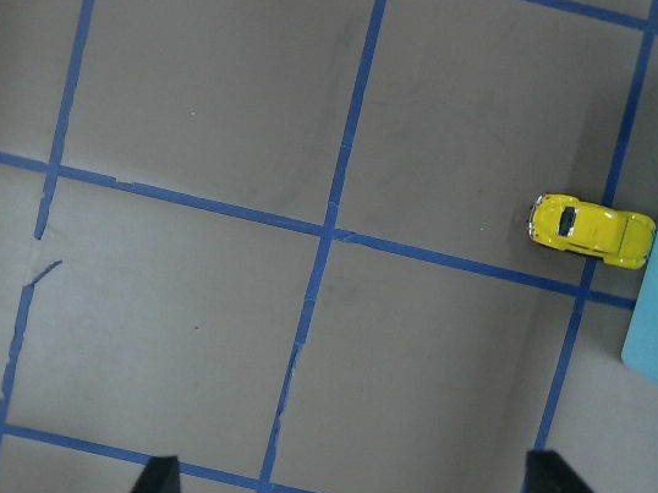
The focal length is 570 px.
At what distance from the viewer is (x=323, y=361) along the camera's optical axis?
1.674 feet

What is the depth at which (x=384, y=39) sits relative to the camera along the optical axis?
1.625ft

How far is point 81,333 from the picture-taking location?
0.50 m

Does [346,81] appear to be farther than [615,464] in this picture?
No

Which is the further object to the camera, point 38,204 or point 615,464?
point 615,464

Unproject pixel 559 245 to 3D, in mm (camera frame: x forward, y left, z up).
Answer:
(494, -199, 1)

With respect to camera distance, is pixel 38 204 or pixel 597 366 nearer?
pixel 38 204

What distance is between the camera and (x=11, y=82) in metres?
0.48

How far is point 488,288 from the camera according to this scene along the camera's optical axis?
514 millimetres

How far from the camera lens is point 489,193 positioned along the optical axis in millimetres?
509

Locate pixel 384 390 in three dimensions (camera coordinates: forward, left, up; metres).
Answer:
(0.515, -0.051, -0.132)

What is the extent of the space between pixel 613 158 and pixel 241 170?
1.087ft

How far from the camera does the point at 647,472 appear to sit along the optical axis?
1.742 ft

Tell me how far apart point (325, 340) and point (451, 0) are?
317mm

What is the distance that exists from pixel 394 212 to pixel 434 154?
62 mm

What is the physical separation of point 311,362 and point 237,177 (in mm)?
178

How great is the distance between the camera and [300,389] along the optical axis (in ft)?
1.68

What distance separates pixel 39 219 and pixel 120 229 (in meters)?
0.07

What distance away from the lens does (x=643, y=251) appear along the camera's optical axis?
49.3cm

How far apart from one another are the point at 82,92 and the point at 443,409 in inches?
16.80

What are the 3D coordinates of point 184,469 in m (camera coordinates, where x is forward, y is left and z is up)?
(0.511, 0.133, -0.204)
